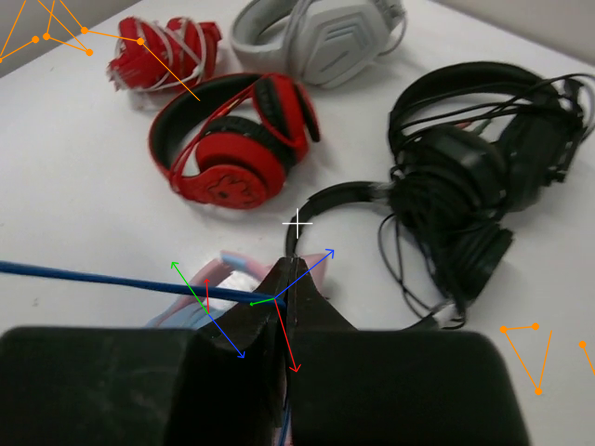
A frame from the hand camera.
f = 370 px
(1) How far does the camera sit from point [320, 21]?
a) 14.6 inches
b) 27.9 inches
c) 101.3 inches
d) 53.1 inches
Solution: a) 14.6 inches
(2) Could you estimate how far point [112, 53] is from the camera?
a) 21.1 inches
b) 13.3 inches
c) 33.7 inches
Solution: a) 21.1 inches
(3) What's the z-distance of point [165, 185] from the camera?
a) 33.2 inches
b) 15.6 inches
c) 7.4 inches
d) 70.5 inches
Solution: b) 15.6 inches
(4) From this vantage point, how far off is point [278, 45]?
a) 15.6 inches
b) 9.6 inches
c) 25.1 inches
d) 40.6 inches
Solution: a) 15.6 inches
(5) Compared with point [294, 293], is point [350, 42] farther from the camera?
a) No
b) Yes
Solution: b) Yes
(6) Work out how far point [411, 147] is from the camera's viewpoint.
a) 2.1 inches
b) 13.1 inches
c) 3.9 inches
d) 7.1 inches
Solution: b) 13.1 inches
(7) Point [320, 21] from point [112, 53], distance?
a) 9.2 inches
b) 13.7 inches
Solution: b) 13.7 inches
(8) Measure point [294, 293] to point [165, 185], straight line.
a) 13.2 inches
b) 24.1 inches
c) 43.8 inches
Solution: a) 13.2 inches
